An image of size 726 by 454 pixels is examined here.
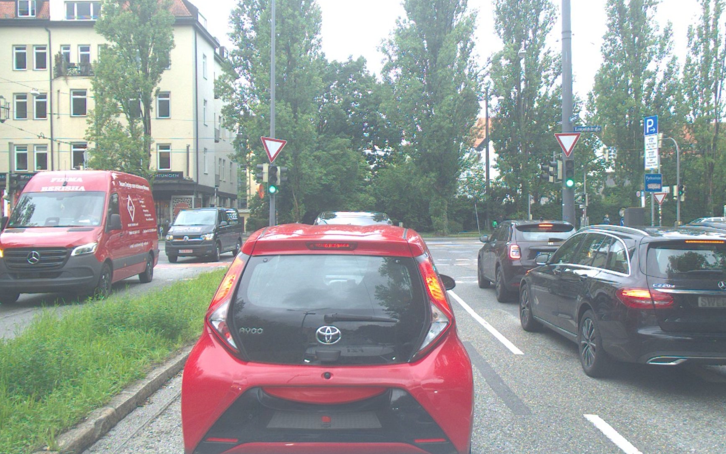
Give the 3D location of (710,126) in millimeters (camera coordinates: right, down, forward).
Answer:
(30916, -8543, 59110)

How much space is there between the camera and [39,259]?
1271cm

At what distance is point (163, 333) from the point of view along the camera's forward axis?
24.3 ft

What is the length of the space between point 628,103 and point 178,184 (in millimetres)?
38407

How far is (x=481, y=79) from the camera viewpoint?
48.6 meters

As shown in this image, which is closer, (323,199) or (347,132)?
(323,199)

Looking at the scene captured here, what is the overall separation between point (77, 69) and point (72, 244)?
51.5m

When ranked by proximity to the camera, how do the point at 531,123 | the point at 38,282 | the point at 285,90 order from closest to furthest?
the point at 38,282, the point at 285,90, the point at 531,123

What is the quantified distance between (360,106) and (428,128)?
18815mm

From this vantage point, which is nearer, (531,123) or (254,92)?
(254,92)

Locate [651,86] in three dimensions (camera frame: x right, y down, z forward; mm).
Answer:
(25140, -11654, 57980)

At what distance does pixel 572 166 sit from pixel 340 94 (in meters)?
24.4

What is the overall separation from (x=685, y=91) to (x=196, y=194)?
4447cm

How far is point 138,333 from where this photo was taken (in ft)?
24.7

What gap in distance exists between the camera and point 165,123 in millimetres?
59453

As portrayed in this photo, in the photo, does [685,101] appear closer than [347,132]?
Yes

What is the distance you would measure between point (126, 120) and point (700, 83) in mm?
51894

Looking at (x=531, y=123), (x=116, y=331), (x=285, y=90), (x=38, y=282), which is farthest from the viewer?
(x=531, y=123)

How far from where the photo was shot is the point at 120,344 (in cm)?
631

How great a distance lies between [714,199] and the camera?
206ft

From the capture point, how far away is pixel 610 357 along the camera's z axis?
6.43 meters

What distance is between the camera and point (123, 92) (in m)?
51.1

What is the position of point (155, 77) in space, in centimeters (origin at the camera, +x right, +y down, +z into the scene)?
(-1616, -1115, 5292)
